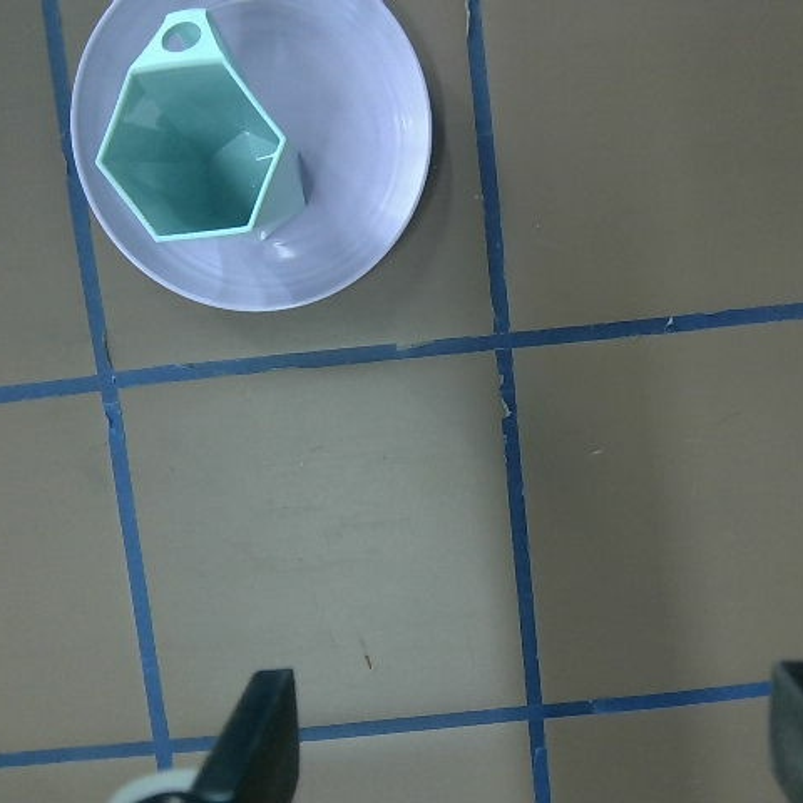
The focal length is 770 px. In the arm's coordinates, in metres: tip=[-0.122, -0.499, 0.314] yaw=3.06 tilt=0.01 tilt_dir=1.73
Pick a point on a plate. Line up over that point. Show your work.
Plate: pixel (332, 67)
Going straight down, the gripper lands at: (487, 437)
Gap right in the picture ≈ -0.089 m
Gap up in the picture ≈ 0.219 m
Picture right, in the arm's axes = (cos(yaw), sin(yaw)) = (cos(3.06), sin(3.06)) = (-0.997, 0.082)
Picture up, in the arm's axes = (-sin(yaw), cos(yaw)) = (-0.082, -0.997)
Move = gap right × picture right + gap up × picture up = -0.089 × (-0.997, 0.082) + 0.219 × (-0.082, -0.997) = (0.071, -0.226) m
Goal = tip + move = (-0.122, -0.499) + (0.071, -0.226) = (-0.051, -0.725) m
Length of the move = √(0.071² + (-0.226)²) = 0.237 m
Lined up before the move (within 0.02 m)? 0.237 ≥ 0.02, so no
